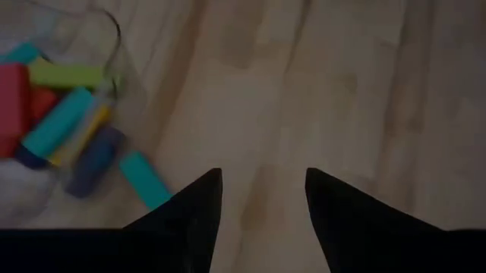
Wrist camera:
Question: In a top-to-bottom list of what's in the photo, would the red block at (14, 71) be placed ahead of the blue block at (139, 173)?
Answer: Yes

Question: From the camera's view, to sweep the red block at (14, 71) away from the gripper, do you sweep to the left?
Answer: Yes

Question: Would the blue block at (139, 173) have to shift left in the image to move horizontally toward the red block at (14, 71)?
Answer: Yes

